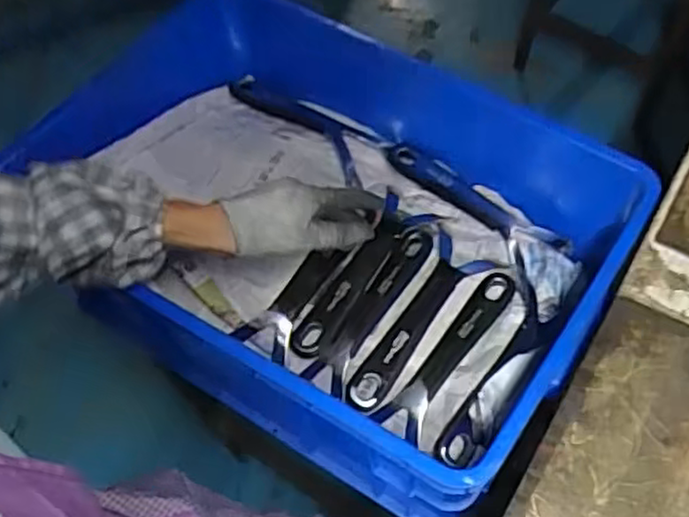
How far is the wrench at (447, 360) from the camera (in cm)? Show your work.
Edge pixels: (514, 278), (411, 444)
Physical size across the line of sight: about 18.5 cm
Size in pixels = sqrt((514 - 411)^2 + (444 - 278)^2) = 195 px
Focal length: about 700 px
Depth = focal length * physical size / size in pixels = 700 * 18.5 / 195 = 66.4 cm
